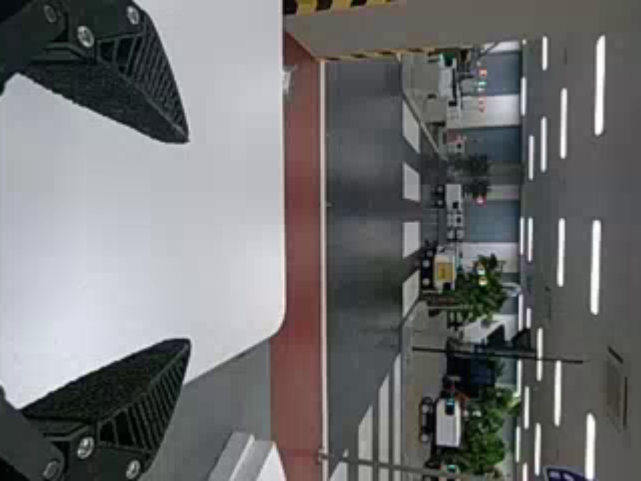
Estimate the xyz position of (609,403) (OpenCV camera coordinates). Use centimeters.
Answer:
(348.4, 197.1, 492.9)

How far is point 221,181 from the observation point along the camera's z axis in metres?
0.485

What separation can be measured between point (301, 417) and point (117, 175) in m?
2.985

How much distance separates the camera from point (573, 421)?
6.657 meters

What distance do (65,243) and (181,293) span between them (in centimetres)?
12.9

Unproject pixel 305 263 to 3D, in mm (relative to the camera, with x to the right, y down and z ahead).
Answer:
(-98, 160, 3058)

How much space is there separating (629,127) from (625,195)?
75.3 cm

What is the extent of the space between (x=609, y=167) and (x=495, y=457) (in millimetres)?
7164

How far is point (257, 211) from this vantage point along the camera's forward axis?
0.556 m

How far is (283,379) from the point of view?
9.278 feet

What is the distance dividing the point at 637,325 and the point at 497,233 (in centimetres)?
673.4

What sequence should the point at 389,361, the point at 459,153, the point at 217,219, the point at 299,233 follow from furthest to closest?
the point at 459,153 → the point at 389,361 → the point at 299,233 → the point at 217,219

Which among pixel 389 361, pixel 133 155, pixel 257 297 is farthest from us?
pixel 389 361

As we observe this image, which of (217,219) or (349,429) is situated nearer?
(217,219)

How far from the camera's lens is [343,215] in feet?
12.682

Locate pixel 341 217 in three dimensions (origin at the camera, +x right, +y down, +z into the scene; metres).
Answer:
(0.190, -0.200, 3.783)

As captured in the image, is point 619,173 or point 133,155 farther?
point 619,173

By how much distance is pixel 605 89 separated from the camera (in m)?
5.356

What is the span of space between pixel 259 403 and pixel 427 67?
6.074 meters

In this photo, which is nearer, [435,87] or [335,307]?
[335,307]

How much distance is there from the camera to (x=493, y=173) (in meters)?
10.446

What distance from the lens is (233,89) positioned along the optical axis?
19.64 inches

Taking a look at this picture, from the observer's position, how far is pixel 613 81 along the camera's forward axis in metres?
5.034
